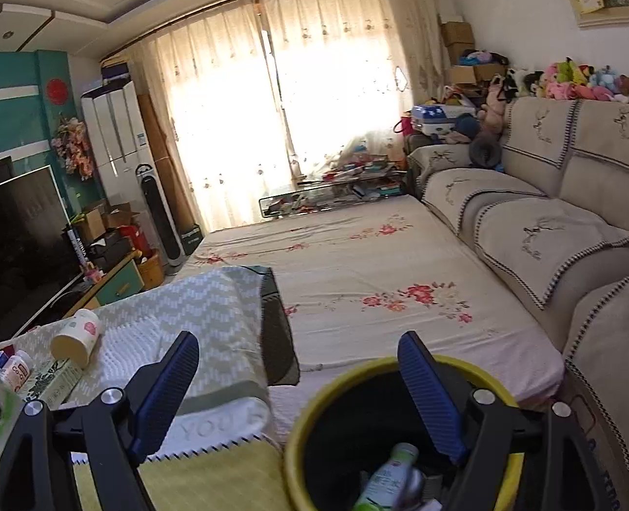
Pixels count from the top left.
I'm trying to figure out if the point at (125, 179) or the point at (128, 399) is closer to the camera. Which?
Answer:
the point at (128, 399)
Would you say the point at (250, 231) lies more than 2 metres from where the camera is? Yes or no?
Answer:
yes
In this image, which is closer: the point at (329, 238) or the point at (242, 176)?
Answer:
the point at (329, 238)
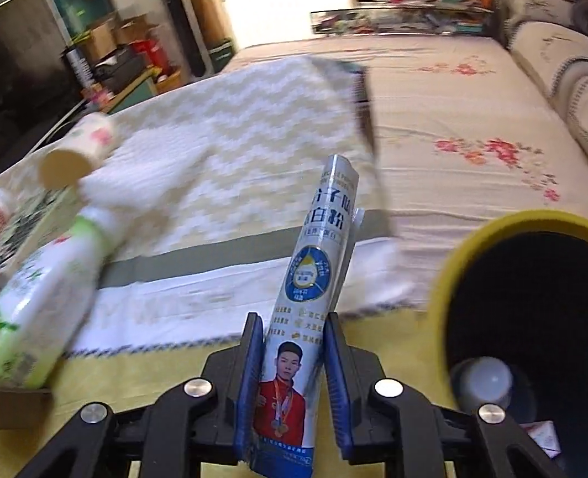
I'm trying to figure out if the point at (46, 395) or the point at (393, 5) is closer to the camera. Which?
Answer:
the point at (46, 395)
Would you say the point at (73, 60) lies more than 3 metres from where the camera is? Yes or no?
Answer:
no
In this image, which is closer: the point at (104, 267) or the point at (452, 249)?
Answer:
the point at (104, 267)
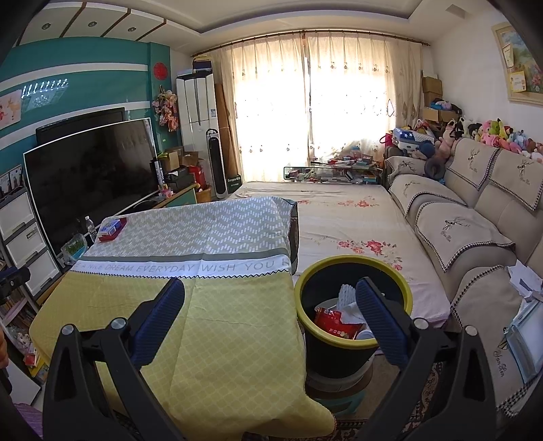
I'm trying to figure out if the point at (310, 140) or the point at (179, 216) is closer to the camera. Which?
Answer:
the point at (179, 216)
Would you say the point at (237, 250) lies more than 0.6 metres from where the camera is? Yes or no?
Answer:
no
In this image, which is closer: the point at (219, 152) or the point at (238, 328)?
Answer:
the point at (238, 328)
